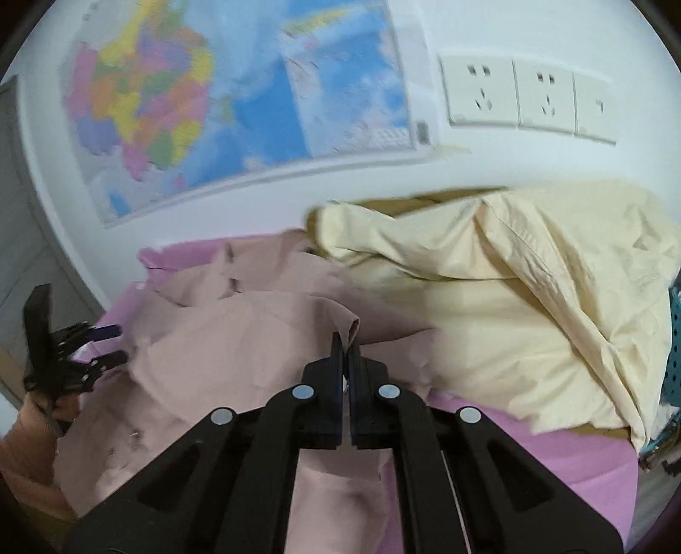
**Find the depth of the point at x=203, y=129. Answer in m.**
Approximately 0.316 meters.

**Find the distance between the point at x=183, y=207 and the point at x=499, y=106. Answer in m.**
Approximately 0.534 meters.

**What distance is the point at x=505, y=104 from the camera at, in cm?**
Approximately 19.4 centimeters.

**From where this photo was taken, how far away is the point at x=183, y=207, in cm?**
Approximately 43.6 centimeters.

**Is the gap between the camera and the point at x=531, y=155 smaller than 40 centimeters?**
Yes.

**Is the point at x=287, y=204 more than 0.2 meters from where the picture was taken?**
Yes.

